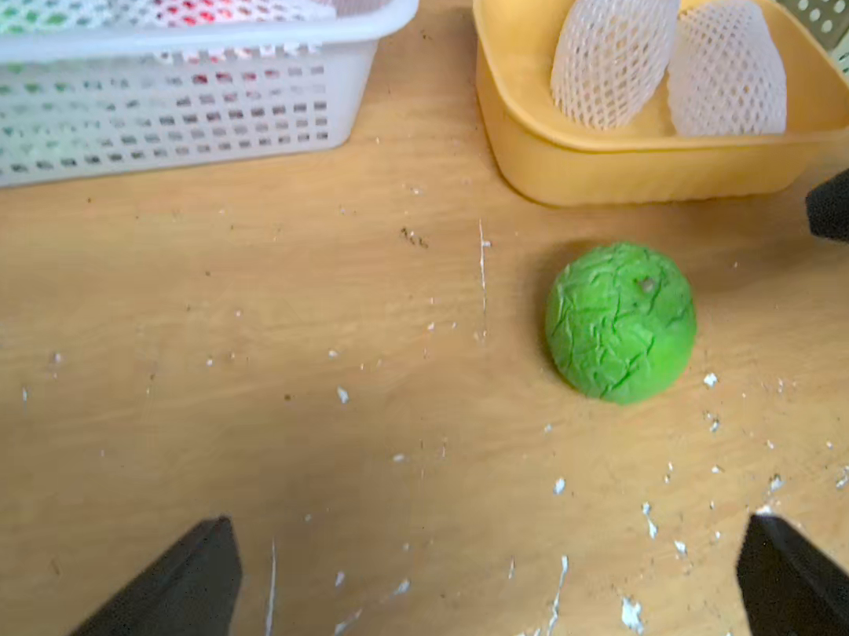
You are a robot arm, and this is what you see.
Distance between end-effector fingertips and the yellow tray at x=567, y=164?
225 millimetres

